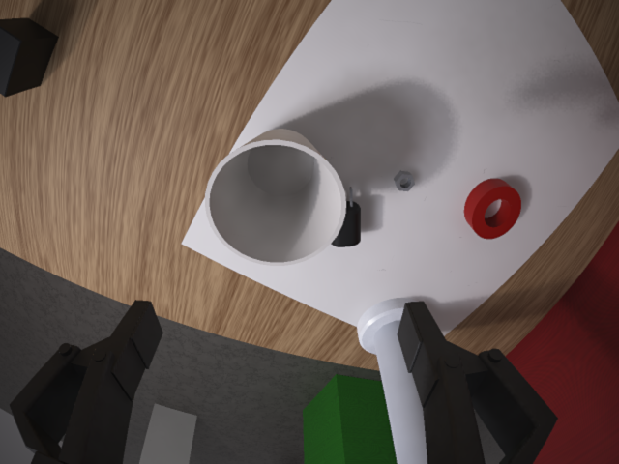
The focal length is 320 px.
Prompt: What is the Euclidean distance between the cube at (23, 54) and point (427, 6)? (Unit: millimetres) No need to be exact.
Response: 331 millimeters

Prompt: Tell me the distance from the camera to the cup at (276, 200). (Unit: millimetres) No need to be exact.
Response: 275 millimeters

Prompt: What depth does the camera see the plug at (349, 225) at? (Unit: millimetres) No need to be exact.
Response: 277 millimeters

